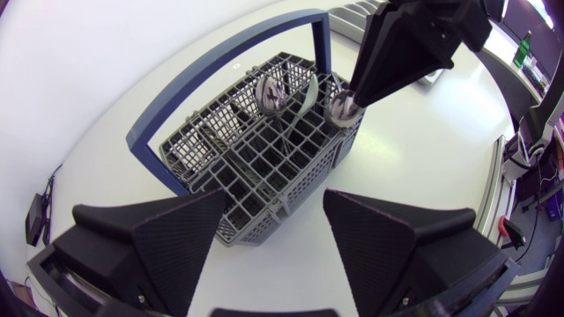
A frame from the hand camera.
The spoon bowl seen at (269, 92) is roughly 1.2 in across.
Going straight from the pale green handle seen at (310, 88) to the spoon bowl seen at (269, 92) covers 1.6 in.
